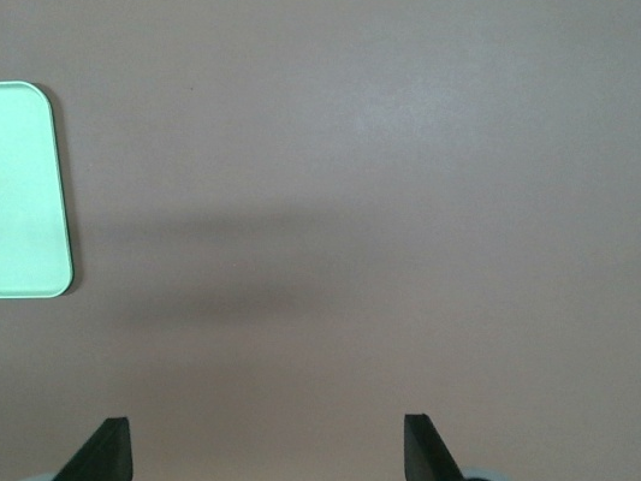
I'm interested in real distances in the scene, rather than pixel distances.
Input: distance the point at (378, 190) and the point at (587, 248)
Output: 25.8 centimetres.
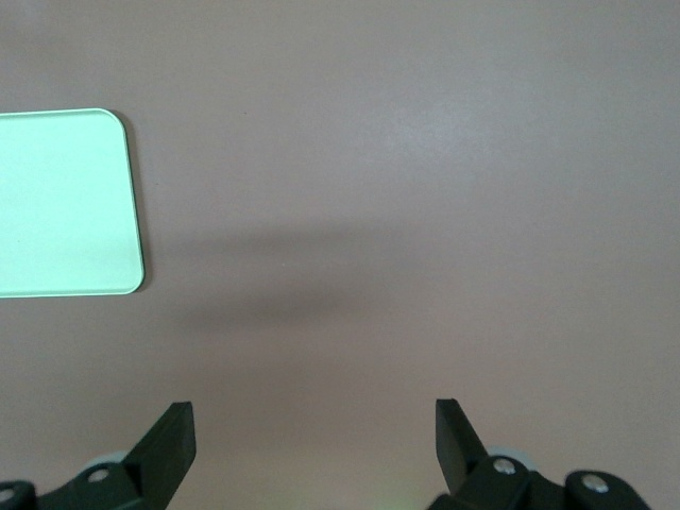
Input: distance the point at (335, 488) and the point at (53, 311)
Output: 53.0 centimetres.
